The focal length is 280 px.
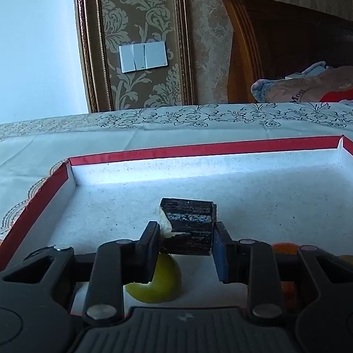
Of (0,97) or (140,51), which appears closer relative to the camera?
(0,97)

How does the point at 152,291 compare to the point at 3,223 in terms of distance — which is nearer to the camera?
the point at 152,291

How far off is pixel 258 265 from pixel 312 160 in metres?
0.250

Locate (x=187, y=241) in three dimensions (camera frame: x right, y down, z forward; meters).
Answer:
(0.006, 0.033, 0.142)

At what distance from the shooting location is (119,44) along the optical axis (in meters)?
0.816

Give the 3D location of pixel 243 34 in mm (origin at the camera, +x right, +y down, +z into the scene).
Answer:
(274, -577, 1028)

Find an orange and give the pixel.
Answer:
[286,247]

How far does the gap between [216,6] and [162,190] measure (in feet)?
3.500

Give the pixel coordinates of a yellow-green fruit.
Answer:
[162, 282]

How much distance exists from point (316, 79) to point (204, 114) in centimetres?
88.9

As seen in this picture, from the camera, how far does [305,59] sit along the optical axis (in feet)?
4.352

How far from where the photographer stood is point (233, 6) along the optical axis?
39.58 inches

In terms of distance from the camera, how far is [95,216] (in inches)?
10.10

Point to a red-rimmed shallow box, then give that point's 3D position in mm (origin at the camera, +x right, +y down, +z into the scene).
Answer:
[207, 149], at (33, -28, 295)

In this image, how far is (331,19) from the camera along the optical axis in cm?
154.3

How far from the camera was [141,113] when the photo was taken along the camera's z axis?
568 mm

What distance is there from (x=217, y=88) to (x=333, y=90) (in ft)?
1.692

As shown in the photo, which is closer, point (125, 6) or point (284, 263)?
point (284, 263)

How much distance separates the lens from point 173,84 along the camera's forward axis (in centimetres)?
98.8

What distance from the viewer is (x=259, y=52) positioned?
1.083 meters
